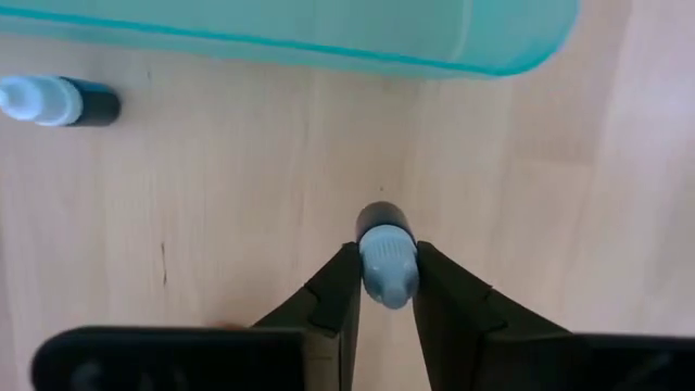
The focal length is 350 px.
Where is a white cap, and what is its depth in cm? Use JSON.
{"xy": [54, 100], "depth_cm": 12.3}
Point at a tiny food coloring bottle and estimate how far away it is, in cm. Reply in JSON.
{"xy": [386, 244], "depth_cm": 9.9}
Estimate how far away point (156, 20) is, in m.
0.152
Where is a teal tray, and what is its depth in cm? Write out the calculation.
Location: (327, 34)
Edge pixels: (73, 39), (565, 39)
Apparent size = 565 - 73 = 492 px
Actual size ≈ 22.3 cm
Depth = focal length · actual size / apparent size = 350 · 22.3 / 492 = 15.9 cm
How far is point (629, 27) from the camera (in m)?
0.166
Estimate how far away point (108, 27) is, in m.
0.151
